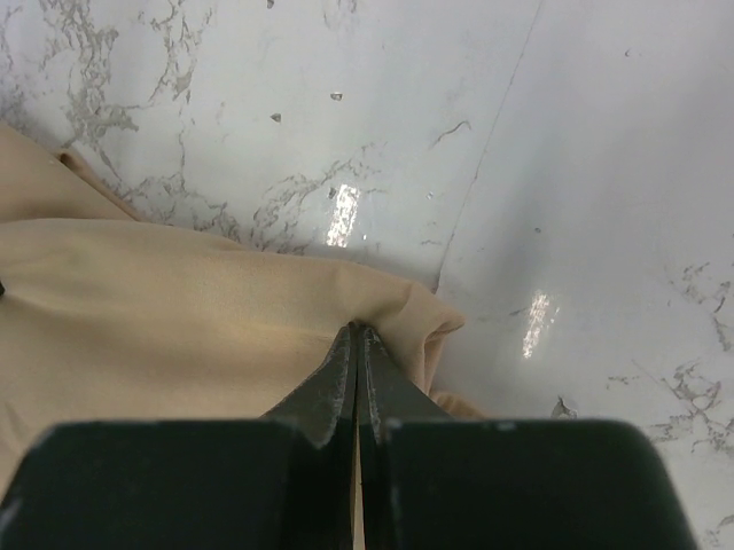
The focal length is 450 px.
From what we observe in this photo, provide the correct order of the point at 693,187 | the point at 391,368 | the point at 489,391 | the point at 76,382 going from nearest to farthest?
the point at 391,368 < the point at 693,187 < the point at 489,391 < the point at 76,382

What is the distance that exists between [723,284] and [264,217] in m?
0.15

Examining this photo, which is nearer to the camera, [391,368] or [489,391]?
[391,368]

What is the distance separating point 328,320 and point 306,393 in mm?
59

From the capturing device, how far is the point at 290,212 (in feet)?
0.53

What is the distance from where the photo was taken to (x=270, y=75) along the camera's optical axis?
155mm

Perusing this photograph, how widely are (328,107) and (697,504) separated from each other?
17.6cm

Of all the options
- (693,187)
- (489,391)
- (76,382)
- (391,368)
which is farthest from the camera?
(76,382)

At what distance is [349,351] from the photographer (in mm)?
121

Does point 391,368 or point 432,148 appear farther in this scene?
point 432,148

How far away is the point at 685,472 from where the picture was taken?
141 mm

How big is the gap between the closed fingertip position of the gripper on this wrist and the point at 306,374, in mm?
25

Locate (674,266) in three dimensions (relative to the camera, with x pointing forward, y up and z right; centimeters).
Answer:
(13.2, 0.3, 9.2)

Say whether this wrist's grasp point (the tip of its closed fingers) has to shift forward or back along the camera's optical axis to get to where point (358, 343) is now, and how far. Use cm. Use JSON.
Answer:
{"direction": "back", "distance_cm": 1.8}

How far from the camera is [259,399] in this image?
0.16 m

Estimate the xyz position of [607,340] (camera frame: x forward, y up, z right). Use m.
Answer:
(0.141, -0.020, 0.077)

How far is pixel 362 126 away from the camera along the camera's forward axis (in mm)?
149

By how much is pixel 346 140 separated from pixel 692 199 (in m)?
0.11

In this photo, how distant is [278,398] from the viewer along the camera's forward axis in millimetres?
161

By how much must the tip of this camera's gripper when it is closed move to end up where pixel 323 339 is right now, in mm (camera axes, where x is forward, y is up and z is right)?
(6, -1, -12)

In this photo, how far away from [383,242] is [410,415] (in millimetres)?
82

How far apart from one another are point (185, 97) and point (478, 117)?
0.348 feet

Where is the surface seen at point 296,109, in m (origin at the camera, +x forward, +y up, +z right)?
(0.154, 0.058, -0.024)

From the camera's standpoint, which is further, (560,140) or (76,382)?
(76,382)

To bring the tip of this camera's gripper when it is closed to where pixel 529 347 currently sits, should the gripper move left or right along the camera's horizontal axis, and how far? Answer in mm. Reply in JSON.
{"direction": "right", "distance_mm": 56}

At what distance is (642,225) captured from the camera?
133mm

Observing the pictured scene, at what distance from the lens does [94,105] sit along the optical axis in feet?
0.57
